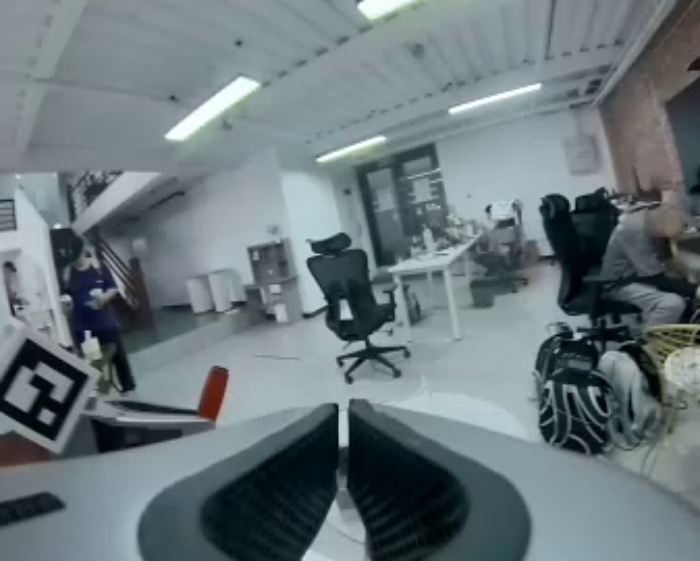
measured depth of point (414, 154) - 4.68 m
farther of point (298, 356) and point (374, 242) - point (374, 242)
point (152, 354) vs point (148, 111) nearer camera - point (148, 111)
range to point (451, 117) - 4.14 m
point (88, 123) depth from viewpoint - 2.18 m
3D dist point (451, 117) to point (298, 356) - 3.91 m
